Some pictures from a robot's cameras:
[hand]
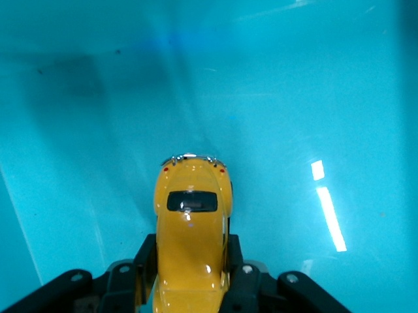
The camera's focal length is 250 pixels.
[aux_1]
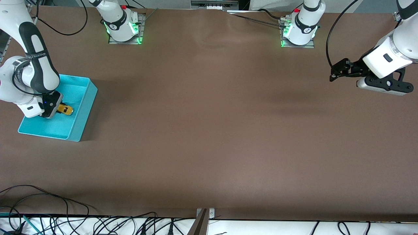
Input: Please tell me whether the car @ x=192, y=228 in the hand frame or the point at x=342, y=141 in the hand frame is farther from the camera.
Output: The point at x=342, y=141 in the hand frame
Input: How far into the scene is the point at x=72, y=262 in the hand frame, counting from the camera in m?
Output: 0.204 m
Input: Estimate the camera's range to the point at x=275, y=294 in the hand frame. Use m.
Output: 0.105 m
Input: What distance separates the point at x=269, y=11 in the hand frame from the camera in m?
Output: 0.151 m
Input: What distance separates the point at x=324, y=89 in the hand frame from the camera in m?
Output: 0.157 m
